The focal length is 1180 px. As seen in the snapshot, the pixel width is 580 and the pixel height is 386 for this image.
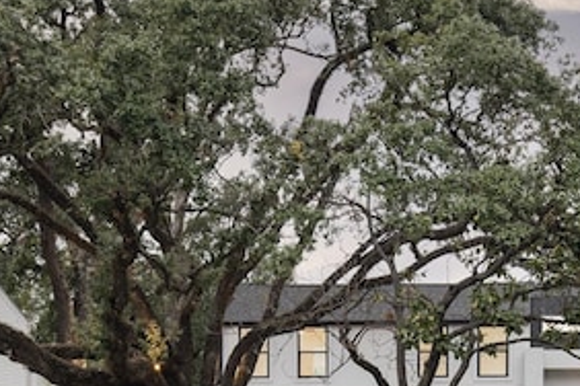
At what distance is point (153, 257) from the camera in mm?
22251

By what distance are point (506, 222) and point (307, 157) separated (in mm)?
3878

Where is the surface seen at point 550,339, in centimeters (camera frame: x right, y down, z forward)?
(460, 261, 2056)

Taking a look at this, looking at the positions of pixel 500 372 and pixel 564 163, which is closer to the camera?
pixel 564 163

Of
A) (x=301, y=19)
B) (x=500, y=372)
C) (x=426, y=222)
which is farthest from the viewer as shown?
(x=500, y=372)

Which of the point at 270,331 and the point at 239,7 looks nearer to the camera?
the point at 239,7

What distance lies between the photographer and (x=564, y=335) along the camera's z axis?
2046 centimetres

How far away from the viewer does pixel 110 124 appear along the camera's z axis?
1952 centimetres

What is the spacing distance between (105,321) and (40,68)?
612 centimetres

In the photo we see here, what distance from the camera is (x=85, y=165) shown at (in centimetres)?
2196

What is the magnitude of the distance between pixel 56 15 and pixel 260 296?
1631 cm

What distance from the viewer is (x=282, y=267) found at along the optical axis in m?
19.6

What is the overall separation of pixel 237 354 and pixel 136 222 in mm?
4019

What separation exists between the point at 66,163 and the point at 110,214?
154cm

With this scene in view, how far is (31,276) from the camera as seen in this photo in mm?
32344

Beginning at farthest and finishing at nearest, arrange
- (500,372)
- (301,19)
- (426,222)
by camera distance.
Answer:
(500,372), (301,19), (426,222)

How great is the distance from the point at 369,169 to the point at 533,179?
2700 mm

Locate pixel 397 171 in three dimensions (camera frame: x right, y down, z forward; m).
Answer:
(1.78, -0.36, 19.47)

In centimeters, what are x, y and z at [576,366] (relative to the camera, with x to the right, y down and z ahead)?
(940, 571, 3797)

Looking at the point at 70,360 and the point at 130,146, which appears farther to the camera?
the point at 70,360

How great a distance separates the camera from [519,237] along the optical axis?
60.7 ft

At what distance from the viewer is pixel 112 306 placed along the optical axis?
22.6 metres

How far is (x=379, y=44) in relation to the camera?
23.0 metres
